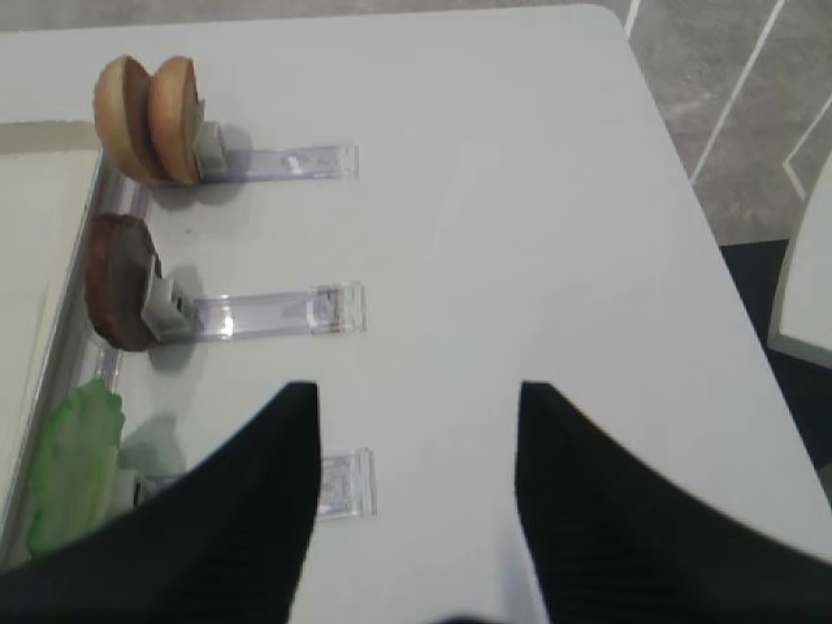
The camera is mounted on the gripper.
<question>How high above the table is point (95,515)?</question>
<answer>5.1 cm</answer>
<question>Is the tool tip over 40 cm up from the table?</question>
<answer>no</answer>
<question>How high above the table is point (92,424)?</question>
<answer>6.8 cm</answer>
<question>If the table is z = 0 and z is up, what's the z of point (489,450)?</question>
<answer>0.0 cm</answer>
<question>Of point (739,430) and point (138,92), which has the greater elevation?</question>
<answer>point (138,92)</answer>
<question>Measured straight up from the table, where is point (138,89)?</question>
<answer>8.5 cm</answer>
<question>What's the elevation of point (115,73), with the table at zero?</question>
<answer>10.0 cm</answer>
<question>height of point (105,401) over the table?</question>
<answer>5.6 cm</answer>
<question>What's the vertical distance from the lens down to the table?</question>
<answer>38.3 cm</answer>
